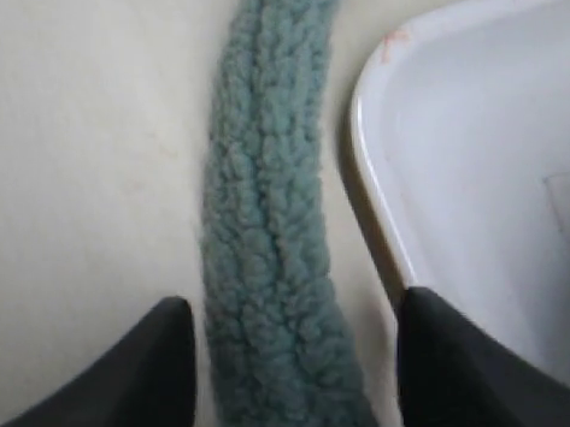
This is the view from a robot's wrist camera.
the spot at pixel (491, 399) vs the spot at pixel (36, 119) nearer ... The spot at pixel (491, 399).
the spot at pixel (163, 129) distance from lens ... 135 millimetres.
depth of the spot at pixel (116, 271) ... 128 millimetres.
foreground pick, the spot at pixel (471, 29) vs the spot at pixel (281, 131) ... The spot at pixel (281, 131).
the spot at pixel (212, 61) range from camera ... 141 millimetres.
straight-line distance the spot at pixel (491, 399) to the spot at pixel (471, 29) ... 115 millimetres.
